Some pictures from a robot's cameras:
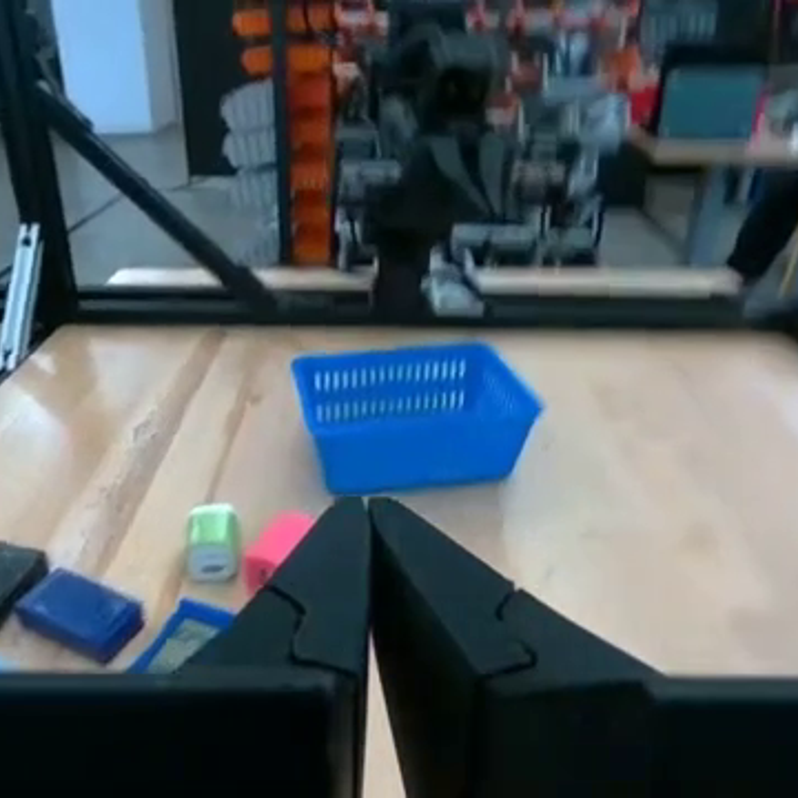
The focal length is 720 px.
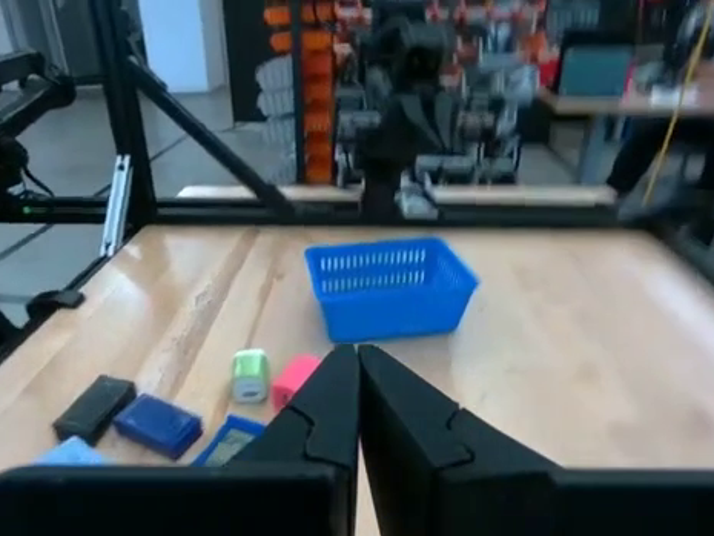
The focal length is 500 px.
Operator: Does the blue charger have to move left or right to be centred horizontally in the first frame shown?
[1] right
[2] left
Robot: [1] right
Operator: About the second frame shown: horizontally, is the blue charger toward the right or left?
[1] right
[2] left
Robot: [2] left
